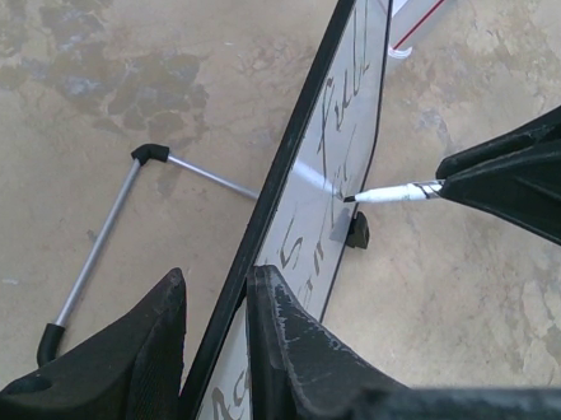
[request] Does forward motion of 29 cm put the gripper's fingertips on the far side of the point level with the marker at (408, 192)? True or false?
[reply] true
[request] In this wrist camera shot, should the marker at (408, 192) be moved to the right or to the left to line up with the gripper?
[reply] left
[request] Using the wrist camera's axes, express the position of the thin metal leg at (216, 180) relative to the marker at (408, 192) as left/right, up/down and forward/back distances. (Unit: cm)
[reply] left by 11.1 cm; up by 0.8 cm; forward by 8.1 cm
